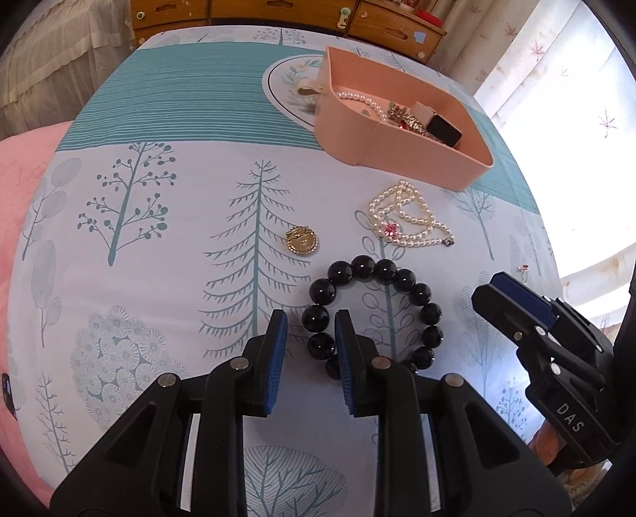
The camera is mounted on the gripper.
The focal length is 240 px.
the gold round pendant near (301, 239) distance from the pink box near (356, 138) - 8.5 cm
the gold round pendant near (301, 239) width across - 2.0 cm
